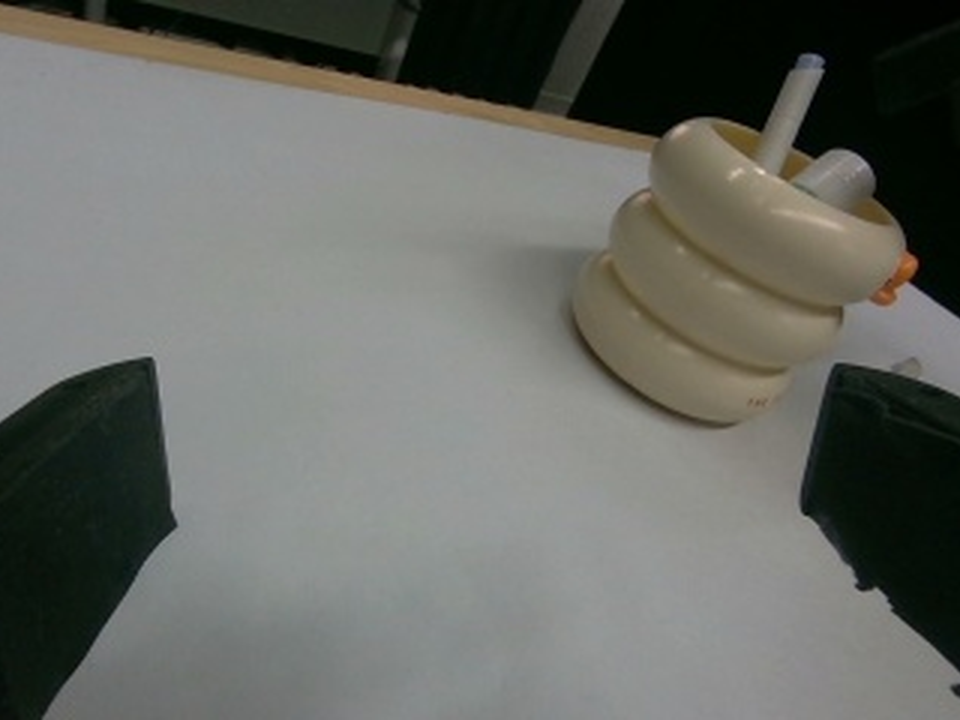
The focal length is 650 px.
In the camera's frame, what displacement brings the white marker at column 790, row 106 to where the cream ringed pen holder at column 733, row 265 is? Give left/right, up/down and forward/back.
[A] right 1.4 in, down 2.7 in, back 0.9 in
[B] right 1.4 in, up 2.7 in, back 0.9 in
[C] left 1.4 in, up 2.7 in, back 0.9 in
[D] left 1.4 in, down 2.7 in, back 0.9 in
[D]

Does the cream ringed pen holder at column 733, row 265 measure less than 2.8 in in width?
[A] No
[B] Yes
[A]

